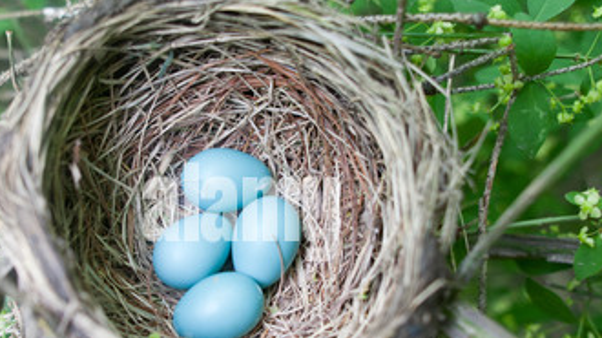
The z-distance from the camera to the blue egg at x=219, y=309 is 0.261 m.
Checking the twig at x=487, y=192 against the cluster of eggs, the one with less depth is the twig.
